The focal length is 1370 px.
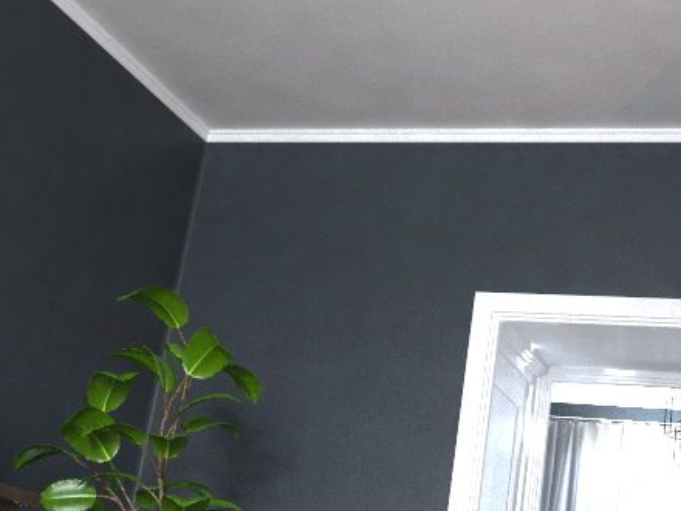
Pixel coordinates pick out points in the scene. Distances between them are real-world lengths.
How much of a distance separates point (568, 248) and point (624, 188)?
33cm

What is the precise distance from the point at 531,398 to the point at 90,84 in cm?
238

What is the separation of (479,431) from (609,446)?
15.4 feet

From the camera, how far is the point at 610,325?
529cm

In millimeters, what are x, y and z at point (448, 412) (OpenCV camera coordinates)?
(423, 614, 5402)

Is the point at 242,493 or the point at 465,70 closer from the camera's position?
the point at 465,70

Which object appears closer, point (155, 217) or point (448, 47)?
point (448, 47)

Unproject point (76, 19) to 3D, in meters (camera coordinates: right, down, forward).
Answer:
(-0.99, -0.89, 5.26)

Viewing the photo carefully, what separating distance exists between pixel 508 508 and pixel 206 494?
1.60m

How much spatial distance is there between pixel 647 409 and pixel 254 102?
5149mm

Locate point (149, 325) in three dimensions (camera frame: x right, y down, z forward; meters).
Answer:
(-0.79, 0.29, 5.85)

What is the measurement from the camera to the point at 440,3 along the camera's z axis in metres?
4.76

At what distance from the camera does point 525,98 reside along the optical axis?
5.39 meters

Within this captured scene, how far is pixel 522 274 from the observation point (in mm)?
5482

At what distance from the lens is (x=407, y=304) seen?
18.4 ft

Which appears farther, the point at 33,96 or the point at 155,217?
the point at 155,217

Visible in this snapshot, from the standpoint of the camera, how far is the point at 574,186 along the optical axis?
18.1 feet

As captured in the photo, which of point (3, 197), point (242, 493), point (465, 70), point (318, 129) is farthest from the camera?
point (318, 129)

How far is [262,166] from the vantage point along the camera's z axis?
6099mm

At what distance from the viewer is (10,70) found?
194 inches

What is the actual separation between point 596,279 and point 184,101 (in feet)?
6.36

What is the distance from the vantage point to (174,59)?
18.3 ft

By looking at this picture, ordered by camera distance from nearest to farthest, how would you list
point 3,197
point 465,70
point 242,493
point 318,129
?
point 3,197
point 465,70
point 242,493
point 318,129
